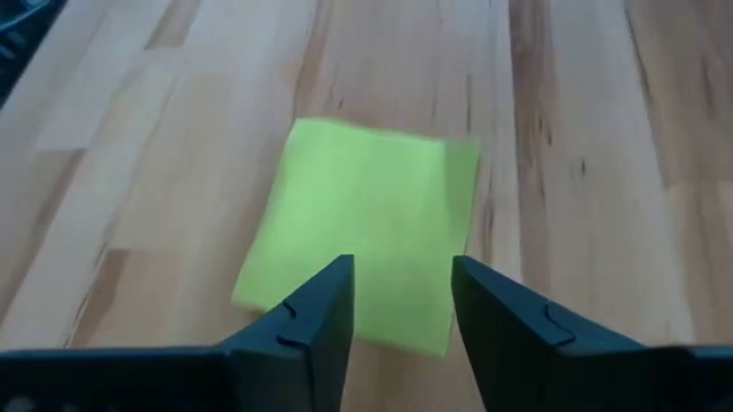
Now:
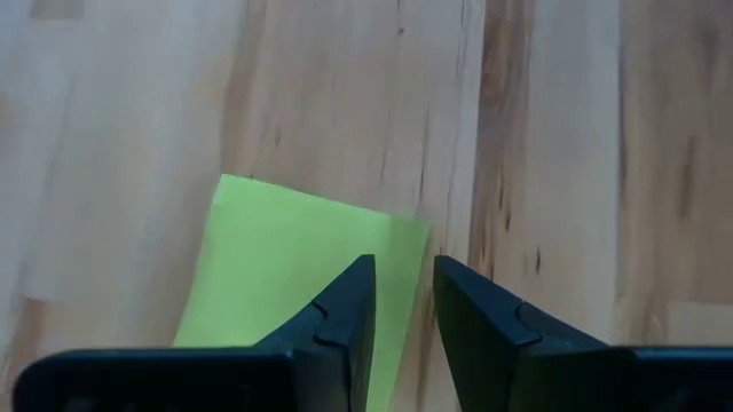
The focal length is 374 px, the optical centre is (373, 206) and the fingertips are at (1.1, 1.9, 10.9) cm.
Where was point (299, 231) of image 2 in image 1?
[363, 159]
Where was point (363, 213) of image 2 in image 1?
[419, 144]
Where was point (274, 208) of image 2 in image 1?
[341, 140]
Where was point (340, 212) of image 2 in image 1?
[399, 144]
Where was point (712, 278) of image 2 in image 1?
out of view
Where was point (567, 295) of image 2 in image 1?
[616, 192]
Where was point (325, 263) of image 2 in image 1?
[387, 186]
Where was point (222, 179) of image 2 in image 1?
[296, 123]
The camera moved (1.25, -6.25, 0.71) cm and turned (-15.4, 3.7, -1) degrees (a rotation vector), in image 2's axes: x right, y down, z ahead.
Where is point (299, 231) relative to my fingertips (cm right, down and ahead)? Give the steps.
In image 1: (363, 159)
Lens distortion: small
With the camera's turn undone = (363, 159) rotated by (15.4, -3.7, 1) degrees = (339, 50)
Parallax in y = 50 - 231 = -181 px
Pixels from centre = 50 - 206 = -156 px
Depth = (focal length · move down - pixels from centre · move ahead) / parallax = (374 · (-6.25) - (-156) · 0.71) / (-181) = (-2337.5 - (-110.76)) / (-181) = -2226.74 / (-181) = 12.3 cm
Right of the camera = (x - centre x) · depth / focal length = (299 - 373) · 12.3 / 374 = -2.4 cm
Down from the camera = (y - centre y) · depth / focal length = (231 - 206) · 12.3 / 374 = 0.8 cm
Offset = (right, down, depth) - fingertips = (-2.4, 0.8, 12.3) - (1.1, 1.9, 10.9) = (-3.5, -1.1, 1.4) cm
Between the fingers? no
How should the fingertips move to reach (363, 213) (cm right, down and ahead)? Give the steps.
In image 1: (419, 144)
Lens distortion: small
With the camera's turn undone = (419, 144) rotated by (15.4, -3.7, 1) degrees = (399, 35)
Parallax in y = 35 - 213 = -178 px
Pixels from centre = 35 - 206 = -171 px
Depth = (focal length · move down - pixels from centre · move ahead) / parallax = (374 · (-6.25) - (-171) · 0.71) / (-178) = (-2337.5 - (-121.41)) / (-178) = -2216.09 / (-178) = 12.4 cm
Right of the camera = (x - centre x) · depth / focal length = (363 - 373) · 12.4 / 374 = -0.3 cm
Down from the camera = (y - centre y) · depth / focal length = (213 - 206) · 12.4 / 374 = 0.2 cm
Offset = (right, down, depth) - fingertips = (-0.3, 0.2, 12.4) - (1.1, 1.9, 10.9) = (-1.4, -1.7, 1.5) cm
Between the fingers? no
